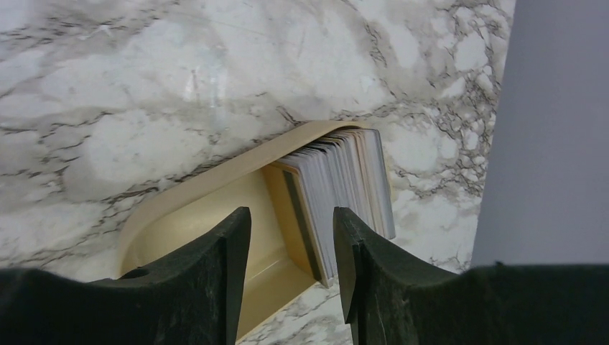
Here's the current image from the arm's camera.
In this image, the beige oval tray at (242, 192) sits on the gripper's left.
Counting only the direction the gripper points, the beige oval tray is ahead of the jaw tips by 5.1 centimetres.
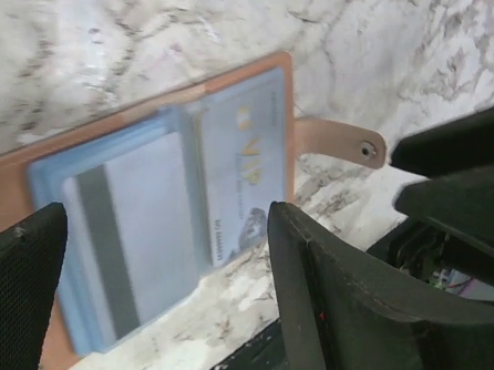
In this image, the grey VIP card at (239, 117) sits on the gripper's right.
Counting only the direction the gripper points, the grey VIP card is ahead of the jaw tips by 7.2 centimetres.
